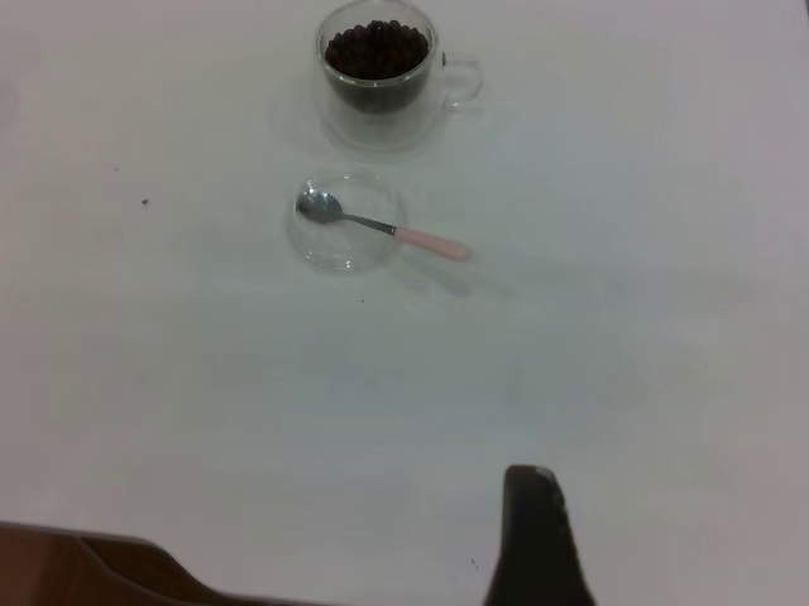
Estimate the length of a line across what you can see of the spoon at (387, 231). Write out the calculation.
True size ≈ 12.9 cm
Edge pixels: (297, 198), (460, 259)
Size in the image = √((460 − 297)² + (259 − 198)²) = 174 px
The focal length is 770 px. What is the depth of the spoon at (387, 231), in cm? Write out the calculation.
Distance from the camera = focal length × true size ÷ size in the image = 770 × 12.9 ÷ 174 = 57.1 cm
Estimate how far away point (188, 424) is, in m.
0.488
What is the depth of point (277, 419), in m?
0.488
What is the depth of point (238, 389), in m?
0.499
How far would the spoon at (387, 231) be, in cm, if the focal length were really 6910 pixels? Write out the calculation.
Distance from the camera = focal length × true size ÷ size in the image = 6910 × 12.9 ÷ 174 = 512.3 cm
